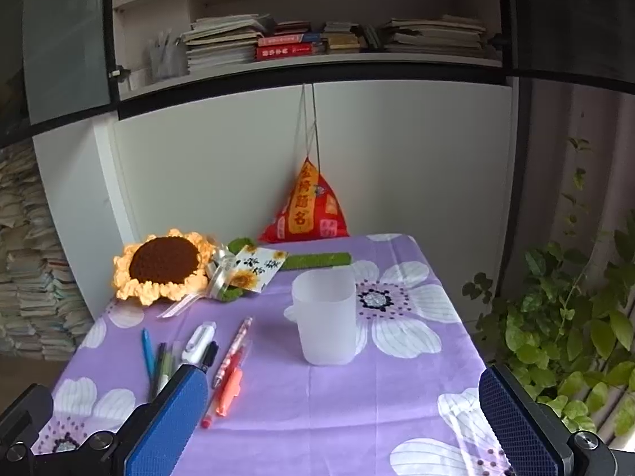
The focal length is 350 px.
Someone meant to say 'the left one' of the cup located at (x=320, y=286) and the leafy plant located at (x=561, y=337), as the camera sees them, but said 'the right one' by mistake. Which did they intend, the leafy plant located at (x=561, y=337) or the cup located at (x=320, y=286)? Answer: The cup.
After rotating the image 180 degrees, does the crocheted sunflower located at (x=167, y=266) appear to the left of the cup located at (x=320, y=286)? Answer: No.
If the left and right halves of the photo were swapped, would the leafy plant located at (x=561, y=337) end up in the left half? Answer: Yes.
